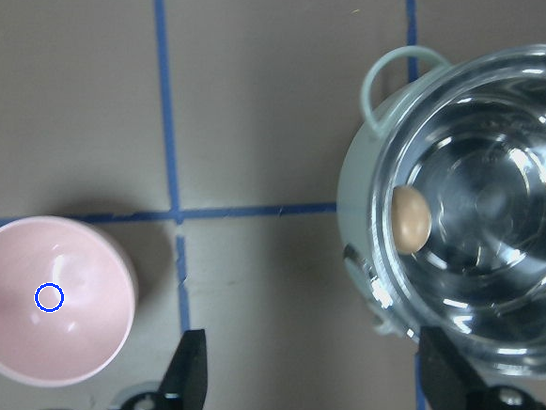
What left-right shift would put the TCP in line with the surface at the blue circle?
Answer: 24.2 centimetres to the left
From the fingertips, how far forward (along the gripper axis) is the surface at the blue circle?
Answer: 27.0 centimetres
